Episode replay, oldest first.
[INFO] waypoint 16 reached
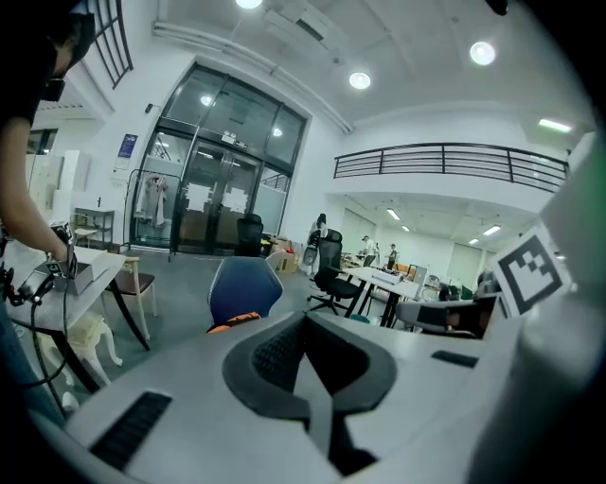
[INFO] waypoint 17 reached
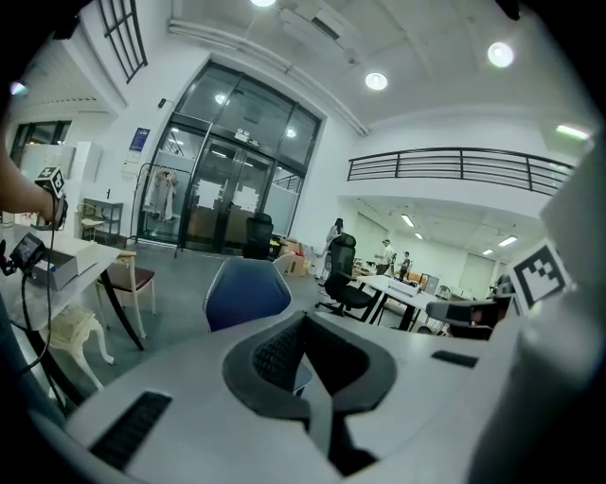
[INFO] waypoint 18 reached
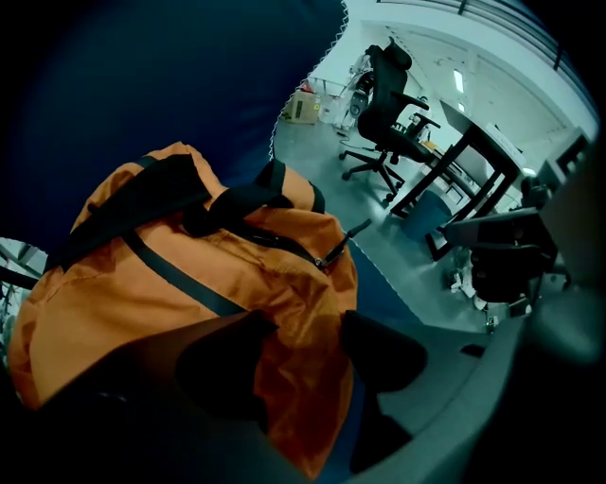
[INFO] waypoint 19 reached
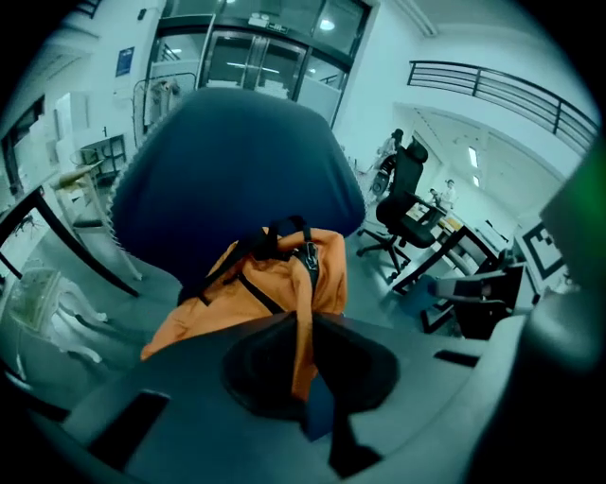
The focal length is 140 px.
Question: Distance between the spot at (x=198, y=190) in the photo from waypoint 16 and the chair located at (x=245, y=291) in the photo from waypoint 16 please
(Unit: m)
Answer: The actual distance between the spot at (x=198, y=190) in the photo from waypoint 16 and the chair located at (x=245, y=291) in the photo from waypoint 16 is close to 2.99 m.

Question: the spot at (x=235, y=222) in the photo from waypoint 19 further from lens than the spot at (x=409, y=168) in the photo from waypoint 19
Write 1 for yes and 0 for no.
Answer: 0

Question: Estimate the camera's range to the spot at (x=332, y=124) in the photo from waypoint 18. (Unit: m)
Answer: The camera depth at the spot at (x=332, y=124) in the photo from waypoint 18 is 2.13 m.

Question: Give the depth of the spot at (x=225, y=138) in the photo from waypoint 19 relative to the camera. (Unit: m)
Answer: The z-distance from the camera to the spot at (x=225, y=138) in the photo from waypoint 19 is 0.16 m.

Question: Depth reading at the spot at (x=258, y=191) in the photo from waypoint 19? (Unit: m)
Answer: In camera coordinates, the spot at (x=258, y=191) in the photo from waypoint 19 has a depth of 0.22 m.

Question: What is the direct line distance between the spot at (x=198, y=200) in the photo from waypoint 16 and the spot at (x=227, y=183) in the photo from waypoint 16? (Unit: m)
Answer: Between the spot at (x=198, y=200) in the photo from waypoint 16 and the spot at (x=227, y=183) in the photo from waypoint 16, the distance is 0.76 m.

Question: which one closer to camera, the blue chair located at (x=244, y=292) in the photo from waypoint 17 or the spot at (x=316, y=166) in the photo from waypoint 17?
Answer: Of the two, the blue chair located at (x=244, y=292) in the photo from waypoint 17 and the spot at (x=316, y=166) in the photo from waypoint 17, the one nearest the camera is the blue chair located at (x=244, y=292) in the photo from waypoint 17.

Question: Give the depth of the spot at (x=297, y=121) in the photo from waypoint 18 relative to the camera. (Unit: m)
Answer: Judging by eye, the spot at (x=297, y=121) in the photo from waypoint 18 is 1.76 m from the camera.

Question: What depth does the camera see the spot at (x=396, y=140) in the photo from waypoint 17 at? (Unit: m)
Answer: The spot at (x=396, y=140) in the photo from waypoint 17 sits 2.99 m from the camera.

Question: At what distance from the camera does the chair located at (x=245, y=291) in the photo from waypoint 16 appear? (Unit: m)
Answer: The chair located at (x=245, y=291) in the photo from waypoint 16 is at a depth of 0.77 m.

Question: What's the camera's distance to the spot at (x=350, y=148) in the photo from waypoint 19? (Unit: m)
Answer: The distance between the lens and the spot at (x=350, y=148) in the photo from waypoint 19 is 2.63 m.

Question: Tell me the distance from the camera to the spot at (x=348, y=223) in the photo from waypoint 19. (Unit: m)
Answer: The distance from the camera to the spot at (x=348, y=223) in the photo from waypoint 19 comes out to 0.32 m.

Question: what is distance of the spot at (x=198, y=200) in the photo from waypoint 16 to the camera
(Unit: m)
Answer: The distance from the camera to the spot at (x=198, y=200) in the photo from waypoint 16 is 2.63 m.

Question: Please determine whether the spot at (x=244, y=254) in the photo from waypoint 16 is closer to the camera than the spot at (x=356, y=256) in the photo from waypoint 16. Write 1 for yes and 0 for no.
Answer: 1

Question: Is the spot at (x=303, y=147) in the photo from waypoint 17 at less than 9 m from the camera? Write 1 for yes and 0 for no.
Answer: 1

